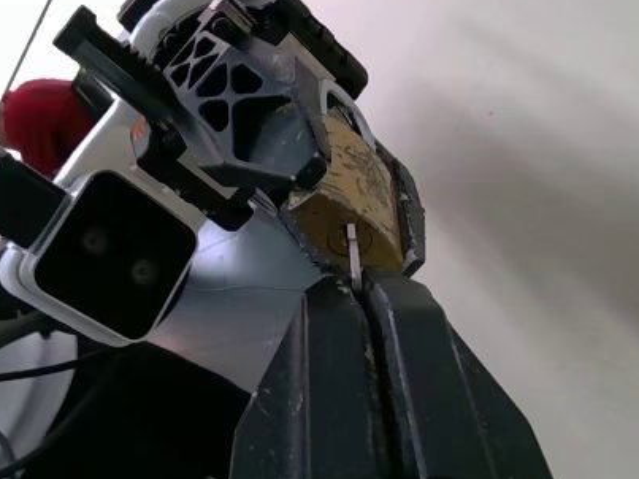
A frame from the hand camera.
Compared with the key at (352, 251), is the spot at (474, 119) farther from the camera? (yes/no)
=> Yes
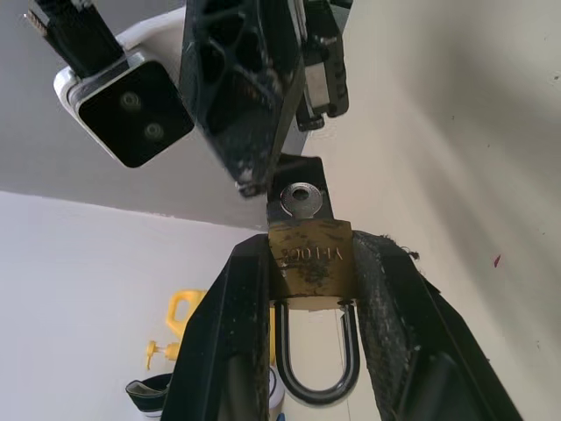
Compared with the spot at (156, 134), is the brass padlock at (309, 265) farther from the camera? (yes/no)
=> No
